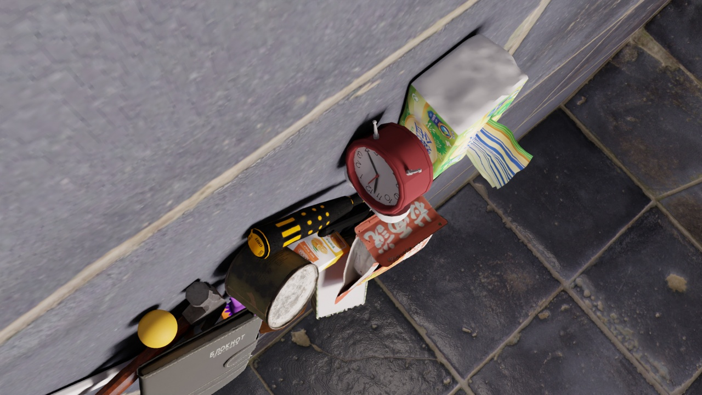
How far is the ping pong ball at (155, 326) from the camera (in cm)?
54.1
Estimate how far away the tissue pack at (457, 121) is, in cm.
59.7
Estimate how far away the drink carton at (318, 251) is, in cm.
82.2
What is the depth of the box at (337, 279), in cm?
99.4
